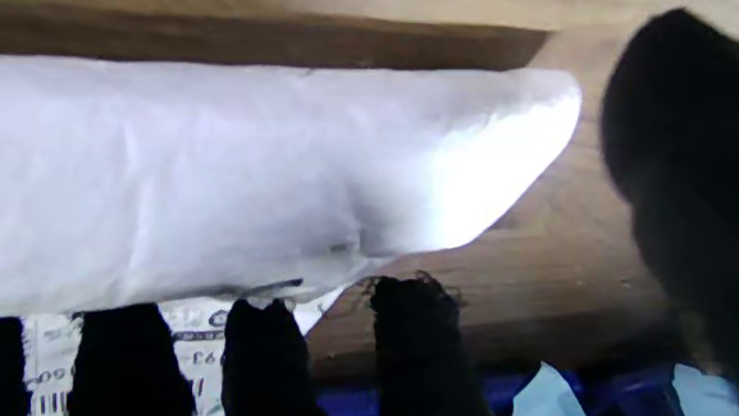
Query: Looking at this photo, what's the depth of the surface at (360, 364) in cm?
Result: Close to 27.0 cm.
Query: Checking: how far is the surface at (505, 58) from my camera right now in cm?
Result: Depth: 13.5 cm.
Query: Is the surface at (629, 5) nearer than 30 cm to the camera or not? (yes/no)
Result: Yes
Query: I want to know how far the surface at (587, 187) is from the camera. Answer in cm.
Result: Depth: 19.9 cm.
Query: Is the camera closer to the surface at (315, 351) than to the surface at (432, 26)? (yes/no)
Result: No
